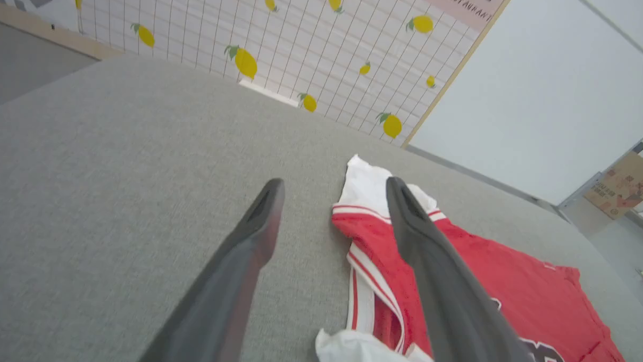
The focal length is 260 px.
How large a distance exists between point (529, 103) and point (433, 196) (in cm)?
108.0

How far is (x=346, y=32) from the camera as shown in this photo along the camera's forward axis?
0.802m

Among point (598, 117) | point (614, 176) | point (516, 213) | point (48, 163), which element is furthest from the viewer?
point (614, 176)

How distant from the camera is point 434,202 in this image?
35.3 centimetres

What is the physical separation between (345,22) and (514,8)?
2.090ft

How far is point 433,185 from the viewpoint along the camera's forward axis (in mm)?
434

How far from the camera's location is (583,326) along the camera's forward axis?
1.071 ft

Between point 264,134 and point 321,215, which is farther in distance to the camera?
point 264,134

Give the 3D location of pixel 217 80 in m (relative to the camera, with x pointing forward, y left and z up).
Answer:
(0.429, 0.174, 0.170)

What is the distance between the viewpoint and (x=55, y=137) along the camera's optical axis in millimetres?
237

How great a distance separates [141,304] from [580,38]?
1.487 m

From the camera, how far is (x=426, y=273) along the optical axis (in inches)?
2.73

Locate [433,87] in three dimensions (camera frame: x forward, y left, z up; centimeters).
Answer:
(90.3, -40.1, 33.6)

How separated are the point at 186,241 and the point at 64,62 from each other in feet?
3.521

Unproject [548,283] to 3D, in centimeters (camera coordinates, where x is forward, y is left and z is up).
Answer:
(35.7, -32.2, -14.6)

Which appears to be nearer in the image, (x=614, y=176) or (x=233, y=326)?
(x=233, y=326)

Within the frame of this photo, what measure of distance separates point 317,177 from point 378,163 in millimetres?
133

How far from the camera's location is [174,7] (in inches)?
30.44

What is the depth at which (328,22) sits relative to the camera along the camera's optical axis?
2.577 ft

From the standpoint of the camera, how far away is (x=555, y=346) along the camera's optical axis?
0.282 metres

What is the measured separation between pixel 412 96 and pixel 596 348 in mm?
814

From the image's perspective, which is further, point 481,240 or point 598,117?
point 598,117

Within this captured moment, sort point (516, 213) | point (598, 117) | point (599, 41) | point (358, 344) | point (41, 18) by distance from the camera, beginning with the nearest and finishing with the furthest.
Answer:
1. point (358, 344)
2. point (516, 213)
3. point (41, 18)
4. point (599, 41)
5. point (598, 117)
